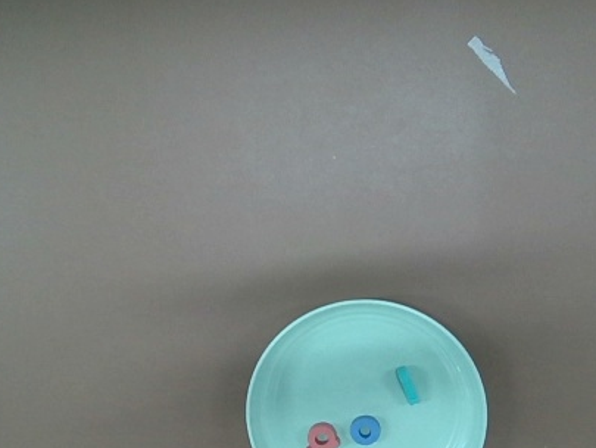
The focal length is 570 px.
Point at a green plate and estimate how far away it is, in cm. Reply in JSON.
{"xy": [330, 366], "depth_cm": 48.7}
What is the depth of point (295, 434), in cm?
49.7
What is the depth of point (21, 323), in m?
0.509
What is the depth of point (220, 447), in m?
0.512
